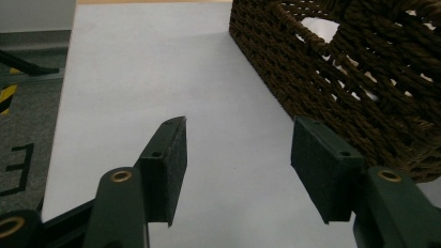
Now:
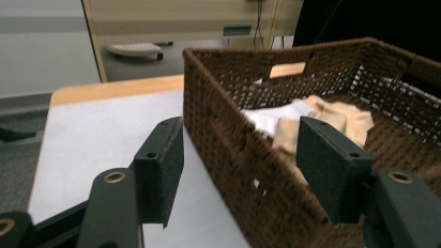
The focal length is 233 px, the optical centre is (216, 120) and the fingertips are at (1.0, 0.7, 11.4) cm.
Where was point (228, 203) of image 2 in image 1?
[292, 109]
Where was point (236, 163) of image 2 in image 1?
[319, 44]
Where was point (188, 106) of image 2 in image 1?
[241, 3]
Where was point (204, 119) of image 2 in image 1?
[268, 6]
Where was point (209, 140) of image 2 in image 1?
[272, 34]
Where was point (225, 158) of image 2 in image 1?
[298, 47]
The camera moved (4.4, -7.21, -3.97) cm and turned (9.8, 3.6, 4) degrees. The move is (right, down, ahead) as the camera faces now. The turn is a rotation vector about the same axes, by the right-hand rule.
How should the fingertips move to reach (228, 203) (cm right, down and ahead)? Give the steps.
Same point in image 1: (292, 109)
Lens distortion: small
Corrected for the turn = (292, 109) rotated by (-9.8, -3.6, -4) degrees = (277, 144)
Parallax in y = 144 − 203 = -59 px
Pixels from centre = 144 − 120 = 24 px
Depth = (focal length × move down − pixels from centre × move ahead) / parallax = (233 × (-7.21) − 24 × (-3.97)) / (-59) = (-1679.93 − (-95.28)) / (-59) = -1584.65 / (-59) = 26.9 cm
Right of the camera = (x − centre x) × depth / focal length = (228 − 216) × 26.9 / 233 = 1.4 cm
Down from the camera = (y − centre y) × depth / focal length = (203 − 120) × 26.9 / 233 = 9.6 cm
Offset = (right, down, depth) − fingertips = (1.4, 9.6, 26.9) − (1.0, 0.7, 11.4) = (0.4, 8.9, 15.5) cm
Between the fingers? no
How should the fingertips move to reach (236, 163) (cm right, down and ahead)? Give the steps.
Same point in image 1: (319, 44)
Lens distortion: small
Corrected for the turn = (319, 44) rotated by (-9.8, -3.6, -4) degrees = (294, 81)
Parallax in y = 81 − 163 = -82 px
Pixels from centre = 81 − 120 = -39 px
Depth = (focal length × move down − pixels from centre × move ahead) / parallax = (233 × (-7.21) − (-39) × (-3.97)) / (-82) = (-1679.93 − 154.83) / (-82) = -1834.76 / (-82) = 22.4 cm
Right of the camera = (x − centre x) × depth / focal length = (236 − 216) × 22.4 / 233 = 1.9 cm
Down from the camera = (y − centre y) × depth / focal length = (163 − 120) × 22.4 / 233 = 4.1 cm
Offset = (right, down, depth) − fingertips = (1.9, 4.1, 22.4) − (1.0, 0.7, 11.4) = (0.9, 3.4, 11.0) cm
Between the fingers? no
